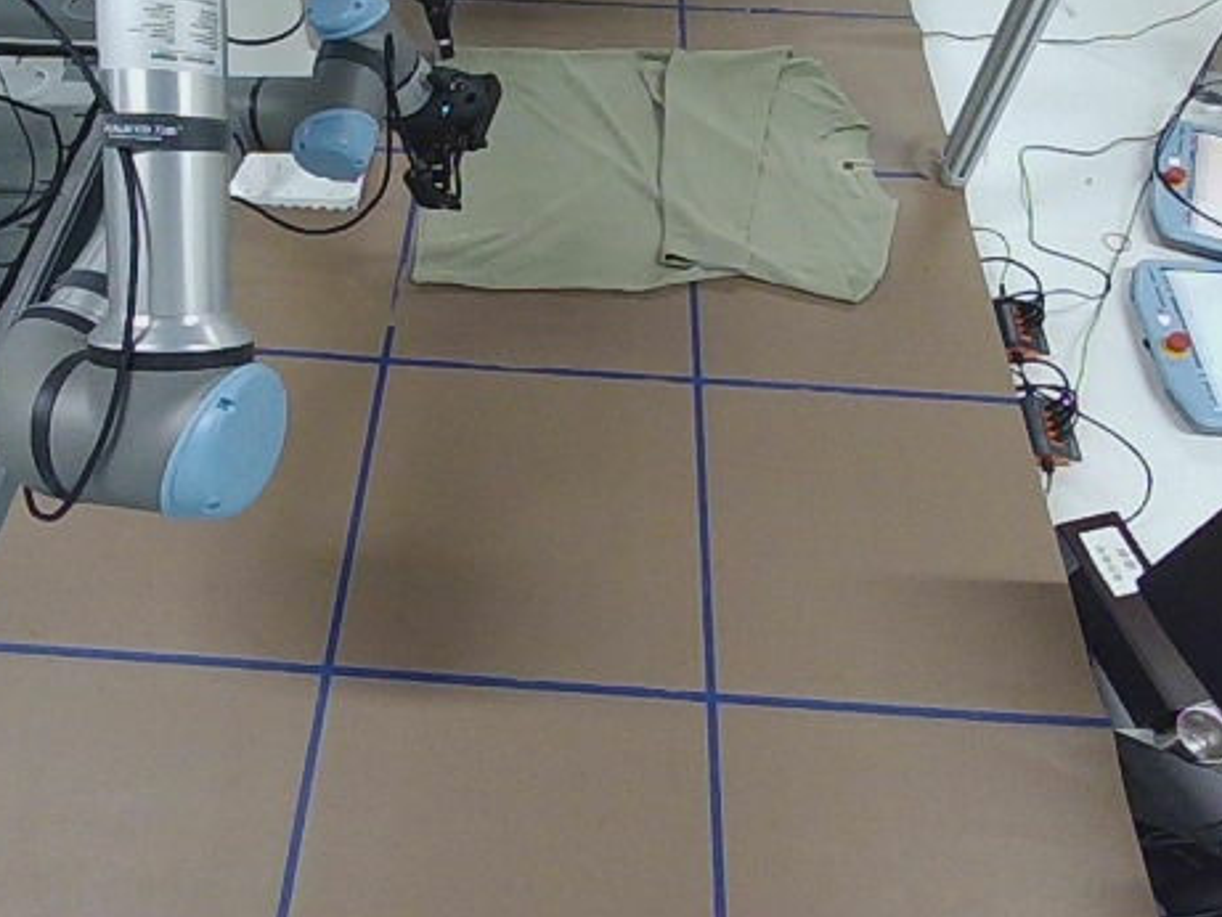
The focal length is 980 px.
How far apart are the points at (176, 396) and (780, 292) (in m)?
0.886
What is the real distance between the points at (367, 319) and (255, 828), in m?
0.629
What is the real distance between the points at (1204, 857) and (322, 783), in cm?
88.7
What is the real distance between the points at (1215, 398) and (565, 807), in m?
1.033
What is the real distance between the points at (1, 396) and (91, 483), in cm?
9.9
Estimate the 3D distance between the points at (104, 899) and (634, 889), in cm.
48.7
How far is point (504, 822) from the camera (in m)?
0.936
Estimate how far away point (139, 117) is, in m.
0.645
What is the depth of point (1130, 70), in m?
1.772
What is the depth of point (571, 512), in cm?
112.7
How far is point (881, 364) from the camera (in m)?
1.256
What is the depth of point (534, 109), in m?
1.534
